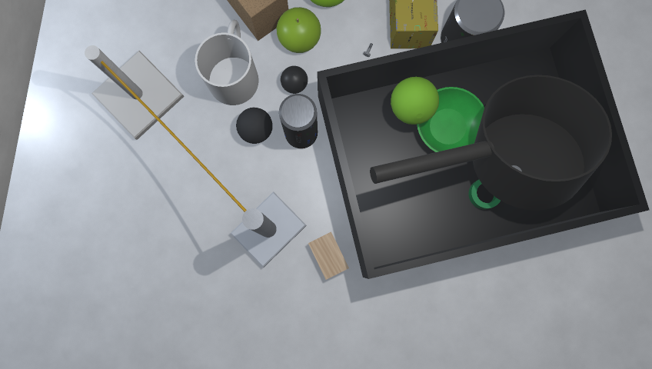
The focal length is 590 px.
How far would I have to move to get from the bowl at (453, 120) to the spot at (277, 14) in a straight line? Just about 32.6 centimetres.
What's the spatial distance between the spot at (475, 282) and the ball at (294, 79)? 42.4 centimetres or so.
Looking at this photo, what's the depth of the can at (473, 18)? It's 85.6 centimetres away.
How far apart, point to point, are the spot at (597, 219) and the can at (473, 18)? ~33.5 centimetres
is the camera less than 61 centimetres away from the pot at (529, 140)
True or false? false
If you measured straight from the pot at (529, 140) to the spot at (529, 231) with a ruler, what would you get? Around 15.8 centimetres, point to point.
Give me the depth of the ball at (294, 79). Depth: 91.1 centimetres.
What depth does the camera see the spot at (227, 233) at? It's roughly 92.1 centimetres from the lens.
